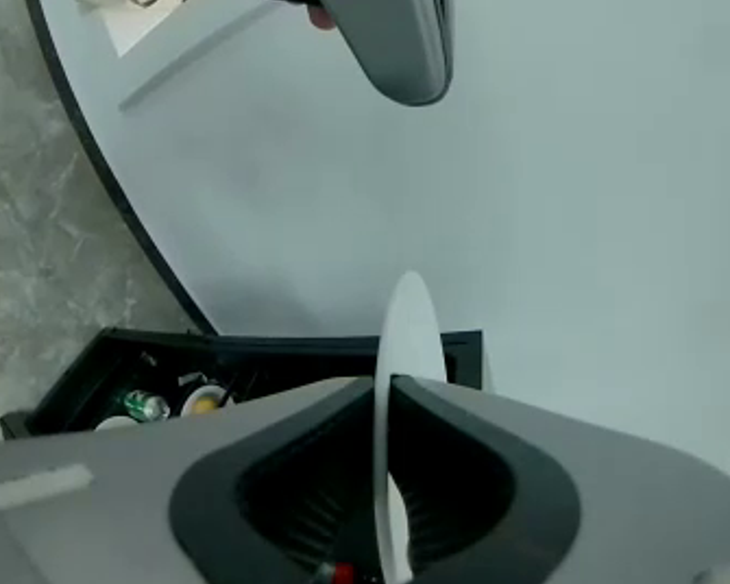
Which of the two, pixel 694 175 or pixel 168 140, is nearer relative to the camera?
pixel 694 175

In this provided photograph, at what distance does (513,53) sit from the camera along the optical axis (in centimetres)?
40.0

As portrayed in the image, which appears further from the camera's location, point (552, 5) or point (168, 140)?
point (168, 140)

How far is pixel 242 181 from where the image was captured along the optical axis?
2.348 ft

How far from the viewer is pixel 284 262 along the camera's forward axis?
2.776ft

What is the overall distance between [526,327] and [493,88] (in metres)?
0.561

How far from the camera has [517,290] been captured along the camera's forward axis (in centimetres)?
69.9

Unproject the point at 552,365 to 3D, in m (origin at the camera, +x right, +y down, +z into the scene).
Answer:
(0.495, 0.212, 0.818)

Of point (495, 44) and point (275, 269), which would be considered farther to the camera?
point (275, 269)

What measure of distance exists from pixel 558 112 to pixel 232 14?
0.626 m

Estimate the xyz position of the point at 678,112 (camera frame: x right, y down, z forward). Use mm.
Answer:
(532, -278, 362)

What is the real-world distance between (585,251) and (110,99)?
47.72 inches

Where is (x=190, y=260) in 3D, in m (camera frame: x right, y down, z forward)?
(-0.541, -0.083, 0.966)

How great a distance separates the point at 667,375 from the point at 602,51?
0.712 metres

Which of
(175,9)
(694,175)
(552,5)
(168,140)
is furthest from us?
(168,140)

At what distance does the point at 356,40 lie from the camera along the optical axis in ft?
0.266

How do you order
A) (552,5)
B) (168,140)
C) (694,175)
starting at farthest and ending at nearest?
(168,140) → (694,175) → (552,5)

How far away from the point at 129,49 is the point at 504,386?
1.330 meters

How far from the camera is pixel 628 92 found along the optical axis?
0.376 meters

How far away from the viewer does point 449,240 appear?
2.177ft

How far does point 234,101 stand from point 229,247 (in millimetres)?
403

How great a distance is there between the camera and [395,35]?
3.01 inches

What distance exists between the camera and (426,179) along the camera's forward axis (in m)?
0.589
